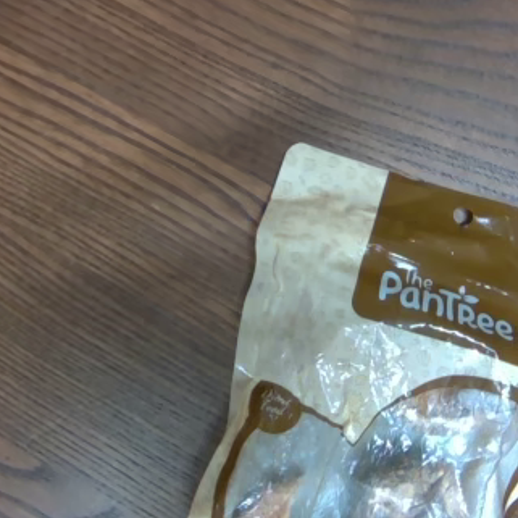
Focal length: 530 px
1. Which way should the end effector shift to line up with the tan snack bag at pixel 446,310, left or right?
The lateral correction needed for the tan snack bag at pixel 446,310 is to the right.
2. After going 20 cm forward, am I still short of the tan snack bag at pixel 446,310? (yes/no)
no
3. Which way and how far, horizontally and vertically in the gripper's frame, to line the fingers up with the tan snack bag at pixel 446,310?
To line the gripper up with the tan snack bag at pixel 446,310 in its own frame, it should move 7.5 cm to the right and 3.4 cm down.
